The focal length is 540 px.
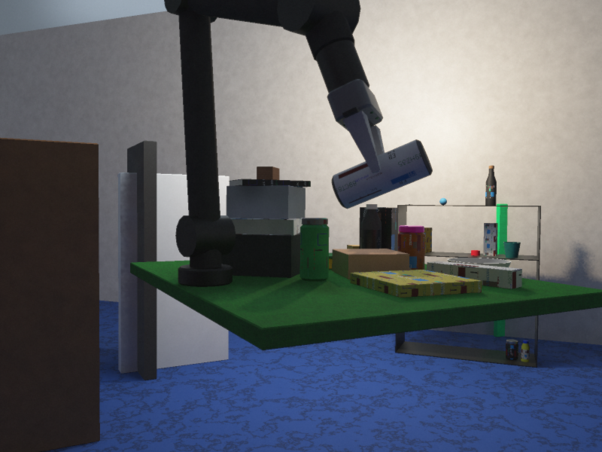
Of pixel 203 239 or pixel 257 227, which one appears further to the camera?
pixel 257 227

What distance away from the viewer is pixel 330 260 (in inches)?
54.68

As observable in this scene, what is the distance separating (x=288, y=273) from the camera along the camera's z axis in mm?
1218

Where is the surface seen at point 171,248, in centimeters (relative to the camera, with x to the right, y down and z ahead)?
(-68.6, 12.2, 289.4)

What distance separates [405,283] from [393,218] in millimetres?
503

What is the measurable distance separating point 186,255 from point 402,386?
6.073 feet

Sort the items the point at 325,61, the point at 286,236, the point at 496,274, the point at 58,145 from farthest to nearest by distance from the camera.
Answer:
the point at 58,145, the point at 286,236, the point at 496,274, the point at 325,61

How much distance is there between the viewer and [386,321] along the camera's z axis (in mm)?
810

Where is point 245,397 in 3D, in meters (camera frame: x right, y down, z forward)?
(-0.251, 0.778, 2.472)

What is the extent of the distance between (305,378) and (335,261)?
5.207 ft

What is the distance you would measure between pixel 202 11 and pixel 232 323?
0.629m

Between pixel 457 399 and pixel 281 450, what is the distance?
0.942 meters

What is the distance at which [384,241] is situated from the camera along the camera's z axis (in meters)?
1.468

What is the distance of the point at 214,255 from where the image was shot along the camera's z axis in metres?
1.098

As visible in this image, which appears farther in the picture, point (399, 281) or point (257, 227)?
point (257, 227)

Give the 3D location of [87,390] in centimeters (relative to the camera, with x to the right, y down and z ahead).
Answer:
(-77.3, 59.6, 197.2)

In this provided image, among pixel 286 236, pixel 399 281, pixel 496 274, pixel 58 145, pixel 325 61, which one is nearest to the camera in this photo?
pixel 325 61

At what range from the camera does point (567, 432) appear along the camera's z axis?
6.956 feet

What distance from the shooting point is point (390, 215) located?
57.45 inches

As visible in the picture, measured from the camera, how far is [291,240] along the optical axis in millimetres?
1215

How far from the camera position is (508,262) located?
1220 millimetres

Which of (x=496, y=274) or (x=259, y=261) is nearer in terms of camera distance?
(x=496, y=274)

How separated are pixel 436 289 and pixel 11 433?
162.3cm
